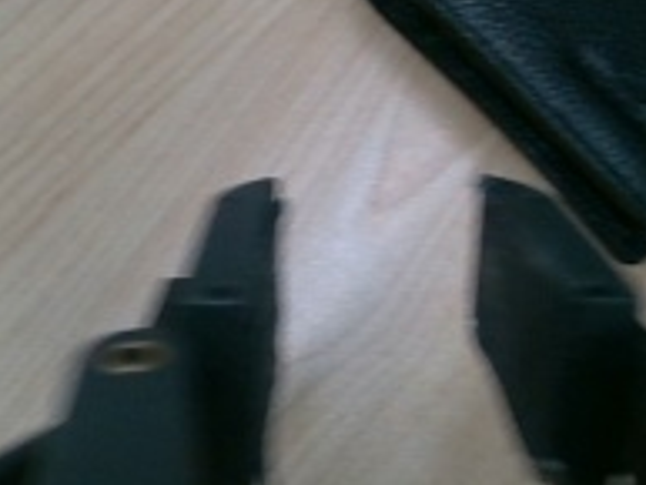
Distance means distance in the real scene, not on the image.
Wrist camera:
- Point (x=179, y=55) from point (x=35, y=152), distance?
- ~1.6 inches
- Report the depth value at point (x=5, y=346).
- ~5.6 inches
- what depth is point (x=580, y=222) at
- ~6.0 inches
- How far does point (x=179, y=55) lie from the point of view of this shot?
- ~6.7 inches
